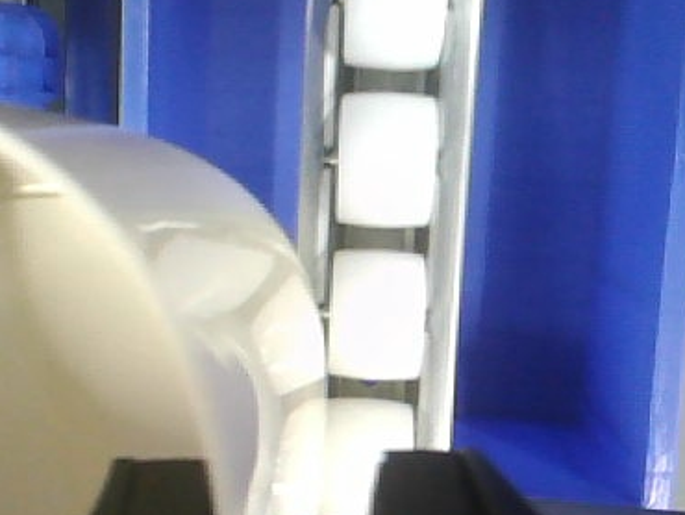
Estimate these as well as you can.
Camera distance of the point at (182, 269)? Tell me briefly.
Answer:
The camera sees the point at (182, 269) at a depth of 10.0 centimeters.
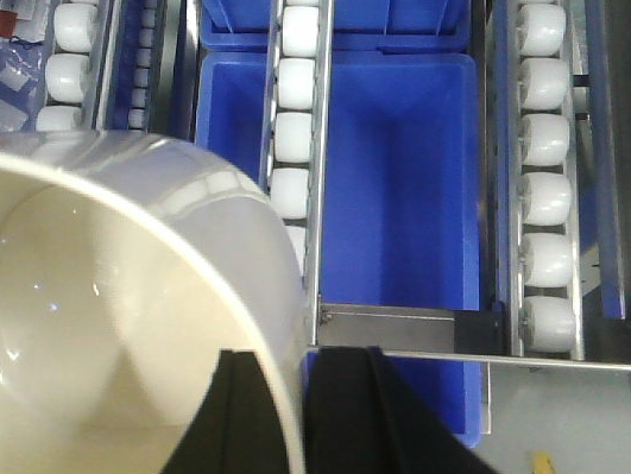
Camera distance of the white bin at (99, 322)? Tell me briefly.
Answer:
The camera sees the white bin at (99, 322) at a depth of 17.4 centimeters.
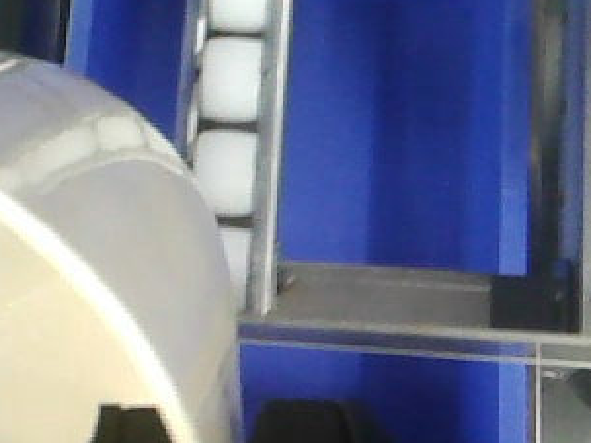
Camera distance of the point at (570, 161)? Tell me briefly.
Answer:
The camera sees the point at (570, 161) at a depth of 37.2 centimeters.
